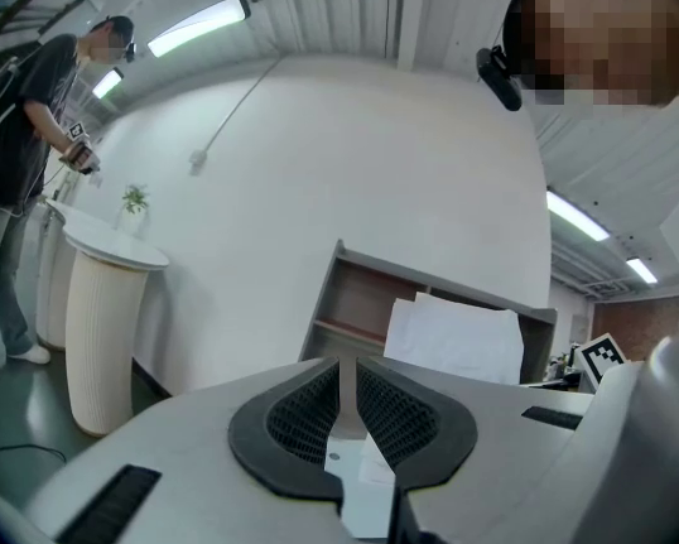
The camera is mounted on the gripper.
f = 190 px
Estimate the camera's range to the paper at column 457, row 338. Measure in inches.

11.4 inches.

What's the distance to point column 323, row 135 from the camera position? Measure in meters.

0.826 meters.

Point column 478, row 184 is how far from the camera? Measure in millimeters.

725 millimeters.

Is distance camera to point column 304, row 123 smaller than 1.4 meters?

Yes.

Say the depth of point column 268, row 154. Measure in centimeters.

83.7 centimeters.

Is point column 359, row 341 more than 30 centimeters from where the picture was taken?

Yes.

